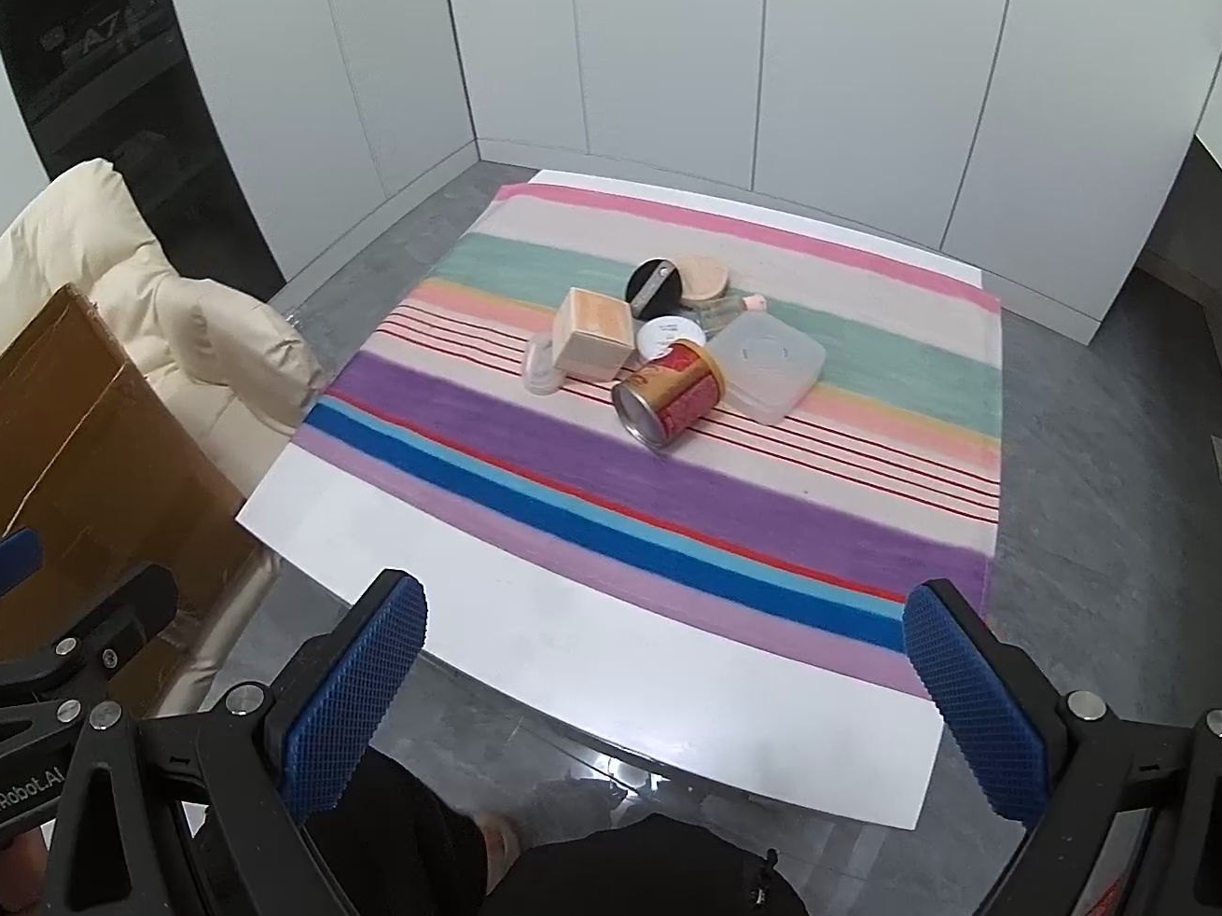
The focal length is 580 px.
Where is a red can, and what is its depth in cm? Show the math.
Pixel: (676, 387)
Opposite edges: (646, 363), (691, 425)
Apparent span = √((691 - 646)² + (425 - 363)²) = 77 px
Physical span ≈ 5.2 cm
Distance from the camera = focal length · physical span / apparent span = 580 · 5.2 / 77 = 39.2 cm
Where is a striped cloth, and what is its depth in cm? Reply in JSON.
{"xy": [790, 539], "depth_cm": 36.9}
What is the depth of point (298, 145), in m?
1.042
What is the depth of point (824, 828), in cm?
59.6
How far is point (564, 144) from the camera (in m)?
1.453
